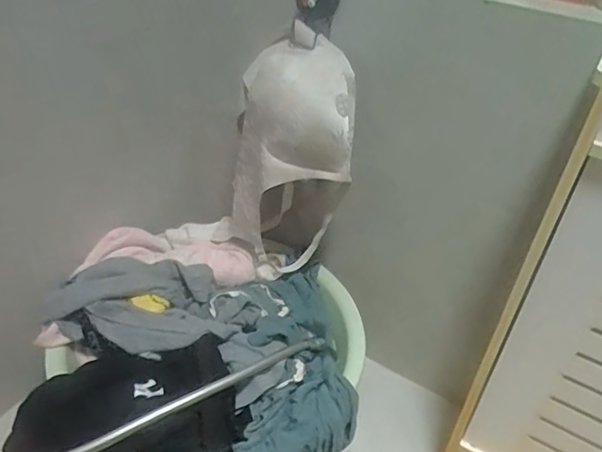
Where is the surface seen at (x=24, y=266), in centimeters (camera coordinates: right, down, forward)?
(-60.6, 8.8, 115.5)

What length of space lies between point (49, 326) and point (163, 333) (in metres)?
0.161

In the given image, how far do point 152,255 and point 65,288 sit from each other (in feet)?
0.539

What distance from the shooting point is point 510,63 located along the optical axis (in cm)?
69.0

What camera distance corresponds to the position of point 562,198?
52.9 cm

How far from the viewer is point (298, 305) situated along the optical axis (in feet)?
2.819

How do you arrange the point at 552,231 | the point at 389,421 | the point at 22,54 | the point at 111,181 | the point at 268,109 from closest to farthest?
the point at 552,231 → the point at 22,54 → the point at 268,109 → the point at 389,421 → the point at 111,181

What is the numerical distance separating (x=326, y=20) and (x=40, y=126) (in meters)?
0.488

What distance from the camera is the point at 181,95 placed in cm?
90.4

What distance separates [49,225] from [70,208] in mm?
63

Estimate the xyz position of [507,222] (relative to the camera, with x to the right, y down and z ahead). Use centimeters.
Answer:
(31.3, -0.6, 80.3)

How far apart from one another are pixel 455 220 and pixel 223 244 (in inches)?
15.60

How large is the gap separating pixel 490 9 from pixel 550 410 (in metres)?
0.500

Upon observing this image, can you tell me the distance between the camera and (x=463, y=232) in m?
0.850

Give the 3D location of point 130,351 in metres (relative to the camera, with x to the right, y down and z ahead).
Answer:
(-0.239, 0.176, 0.739)

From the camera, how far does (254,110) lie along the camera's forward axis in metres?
0.763

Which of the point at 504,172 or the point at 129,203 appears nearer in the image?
the point at 504,172

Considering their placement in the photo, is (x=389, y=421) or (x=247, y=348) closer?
(x=247, y=348)

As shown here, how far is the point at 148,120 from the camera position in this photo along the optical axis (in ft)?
3.061

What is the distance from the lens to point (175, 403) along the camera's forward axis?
628mm

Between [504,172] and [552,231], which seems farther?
[504,172]

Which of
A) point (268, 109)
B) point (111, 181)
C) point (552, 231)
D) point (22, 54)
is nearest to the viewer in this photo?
point (552, 231)

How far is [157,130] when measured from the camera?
0.971 meters
